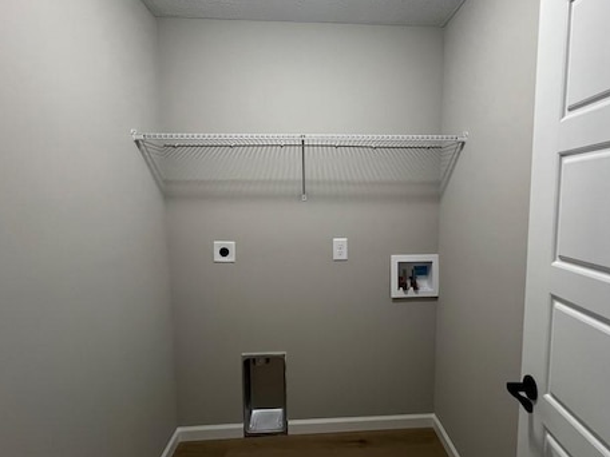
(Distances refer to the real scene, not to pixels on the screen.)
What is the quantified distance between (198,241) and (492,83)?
1.71 meters

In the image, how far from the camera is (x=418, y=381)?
2064 mm

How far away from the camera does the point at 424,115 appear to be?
192 centimetres

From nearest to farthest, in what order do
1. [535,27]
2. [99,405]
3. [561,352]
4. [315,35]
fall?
[561,352]
[535,27]
[99,405]
[315,35]

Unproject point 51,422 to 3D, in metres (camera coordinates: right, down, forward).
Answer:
(-0.78, 0.61, 1.12)

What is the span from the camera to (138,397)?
1674mm

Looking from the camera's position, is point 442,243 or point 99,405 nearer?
point 99,405

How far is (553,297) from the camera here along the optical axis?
2.67 feet

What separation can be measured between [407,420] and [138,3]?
2.79 meters

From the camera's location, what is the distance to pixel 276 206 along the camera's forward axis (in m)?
1.98

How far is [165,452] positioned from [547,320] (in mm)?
2075

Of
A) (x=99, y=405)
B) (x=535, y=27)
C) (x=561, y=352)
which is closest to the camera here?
(x=561, y=352)

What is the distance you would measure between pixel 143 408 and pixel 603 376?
6.17 ft

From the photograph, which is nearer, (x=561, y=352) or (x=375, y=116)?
(x=561, y=352)

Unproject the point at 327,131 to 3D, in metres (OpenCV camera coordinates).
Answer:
(0.14, -0.56, 1.93)

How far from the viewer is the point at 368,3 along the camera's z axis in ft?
5.50

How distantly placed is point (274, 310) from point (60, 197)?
122 cm

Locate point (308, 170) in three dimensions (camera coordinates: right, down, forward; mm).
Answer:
(36, -337, 1946)

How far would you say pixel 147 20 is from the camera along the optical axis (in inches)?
71.8

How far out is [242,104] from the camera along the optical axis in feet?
6.34

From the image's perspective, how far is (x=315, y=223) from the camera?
1.99 metres

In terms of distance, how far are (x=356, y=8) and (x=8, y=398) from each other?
2.07 metres

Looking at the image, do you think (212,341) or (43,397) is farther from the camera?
(212,341)
